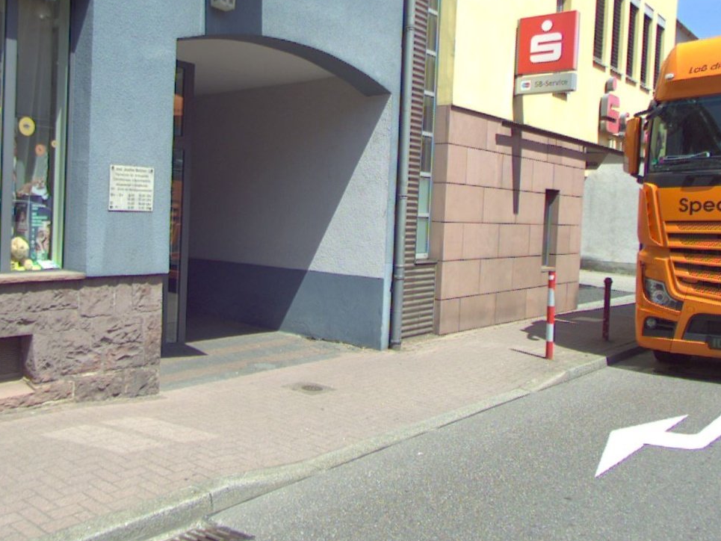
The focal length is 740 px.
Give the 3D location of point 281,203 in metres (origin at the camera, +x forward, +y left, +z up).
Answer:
(9.79, 1.06, 0.85)

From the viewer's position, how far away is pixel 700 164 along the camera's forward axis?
9.00 m

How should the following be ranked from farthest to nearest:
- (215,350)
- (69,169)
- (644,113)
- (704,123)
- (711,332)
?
(704,123)
(644,113)
(711,332)
(215,350)
(69,169)

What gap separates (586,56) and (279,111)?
675 centimetres

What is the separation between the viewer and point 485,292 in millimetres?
11241

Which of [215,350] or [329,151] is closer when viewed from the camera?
[215,350]

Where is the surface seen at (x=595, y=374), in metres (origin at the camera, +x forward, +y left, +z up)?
(8.88, -2.53, -1.10)

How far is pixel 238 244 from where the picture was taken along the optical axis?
10.3 m

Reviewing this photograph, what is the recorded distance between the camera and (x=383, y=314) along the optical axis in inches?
352

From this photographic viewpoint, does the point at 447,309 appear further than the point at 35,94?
Yes

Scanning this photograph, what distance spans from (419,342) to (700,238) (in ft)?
10.6

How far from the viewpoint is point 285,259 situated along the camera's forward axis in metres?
9.79

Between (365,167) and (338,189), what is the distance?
494mm

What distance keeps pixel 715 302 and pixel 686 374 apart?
0.86 m

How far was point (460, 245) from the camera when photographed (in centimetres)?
1047

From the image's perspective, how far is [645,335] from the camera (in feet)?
30.9

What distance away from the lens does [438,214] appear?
10.2m

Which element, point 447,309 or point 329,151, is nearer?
point 329,151

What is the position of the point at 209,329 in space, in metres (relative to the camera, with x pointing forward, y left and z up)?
(9.27, 1.92, -0.73)

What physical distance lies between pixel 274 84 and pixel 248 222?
182 centimetres

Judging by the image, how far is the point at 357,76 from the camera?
8.45m

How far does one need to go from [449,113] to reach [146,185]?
530 cm

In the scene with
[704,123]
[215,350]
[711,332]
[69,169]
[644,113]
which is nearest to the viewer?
[69,169]
